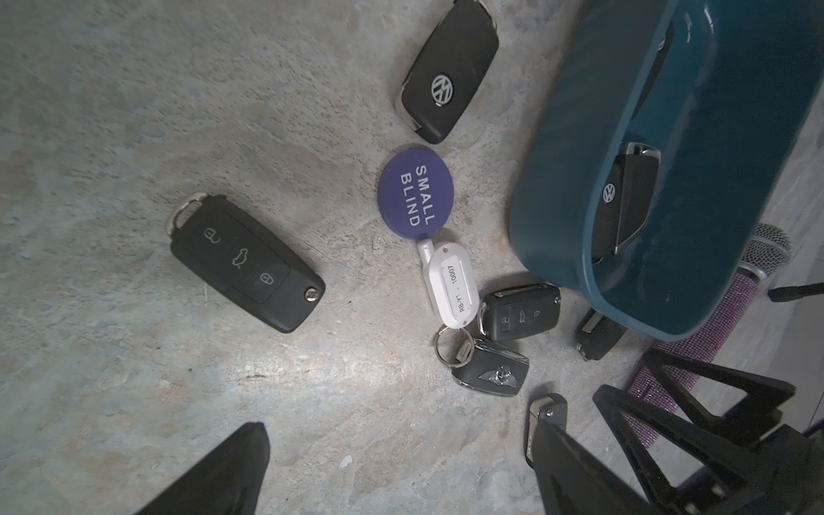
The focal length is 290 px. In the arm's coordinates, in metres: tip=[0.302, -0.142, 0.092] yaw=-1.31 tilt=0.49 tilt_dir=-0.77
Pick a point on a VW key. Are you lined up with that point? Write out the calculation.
VW key: at (447, 72)
Going straight down, the gripper lands at: (344, 332)
Offset right in the picture ~ 0.054 m
Offset up in the picture ~ 0.127 m
Picture right, in the arm's axes = (cos(yaw), sin(yaw)) = (cos(-1.31), sin(-1.31)) = (0.258, -0.966)
Picture up, in the arm's axes = (-sin(yaw), cos(yaw)) = (0.966, 0.258)
Move = offset right * picture right + offset up * picture up = 0.054 * (0.258, -0.966) + 0.127 * (0.966, 0.258) = (0.137, -0.019) m
Target = tip + move = (0.302, -0.142) + (0.137, -0.019) = (0.439, -0.161) m
Distance to move = sqrt(0.137**2 + (-0.019)**2) = 0.138 m
Lined up (within 0.02 m)? 0.138 >= 0.02, so no
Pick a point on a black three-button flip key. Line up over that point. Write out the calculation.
Black three-button flip key: at (248, 263)
Going straight down, the gripper lands at: (344, 332)
Offset right in the picture ~ -0.043 m
Offset up in the picture ~ 0.045 m
Picture right, in the arm's axes = (cos(yaw), sin(yaw)) = (cos(-1.31), sin(-1.31)) = (0.258, -0.966)
Picture up, in the arm's axes = (-sin(yaw), cos(yaw)) = (0.966, 0.258)
Move = offset right * picture right + offset up * picture up = -0.043 * (0.258, -0.966) + 0.045 * (0.966, 0.258) = (0.032, 0.053) m
Target = tip + move = (0.302, -0.142) + (0.032, 0.053) = (0.334, -0.089) m
Distance to move = sqrt(0.032**2 + 0.053**2) = 0.062 m
Lined up before the move (within 0.02 m)? 0.062 >= 0.02, so no
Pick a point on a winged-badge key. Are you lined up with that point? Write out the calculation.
Winged-badge key: at (494, 376)
Going straight down, the gripper lands at: (344, 332)
Offset right in the picture ~ 0.096 m
Offset up in the picture ~ -0.040 m
Picture right, in the arm's axes = (cos(yaw), sin(yaw)) = (cos(-1.31), sin(-1.31)) = (0.258, -0.966)
Picture up, in the arm's axes = (-sin(yaw), cos(yaw)) = (0.966, 0.258)
Move = offset right * picture right + offset up * picture up = 0.096 * (0.258, -0.966) + (-0.040) * (0.966, 0.258) = (-0.014, -0.103) m
Target = tip + move = (0.302, -0.142) + (-0.014, -0.103) = (0.288, -0.245) m
Distance to move = sqrt((-0.014)**2 + (-0.103)**2) = 0.104 m
Lined up (within 0.02 m)? 0.104 >= 0.02, so no
